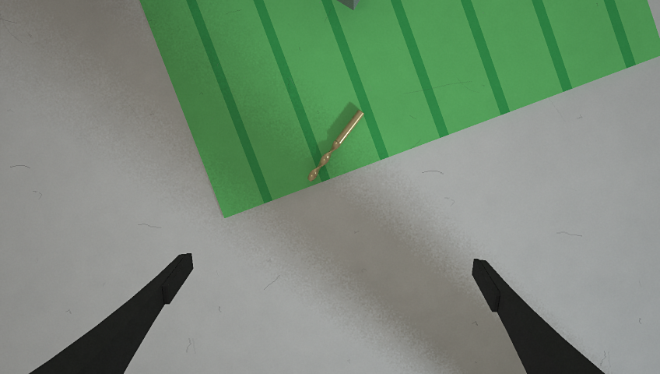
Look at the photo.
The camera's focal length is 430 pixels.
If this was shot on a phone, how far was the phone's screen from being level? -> 5 degrees
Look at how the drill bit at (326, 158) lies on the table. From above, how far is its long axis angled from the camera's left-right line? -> 52 degrees
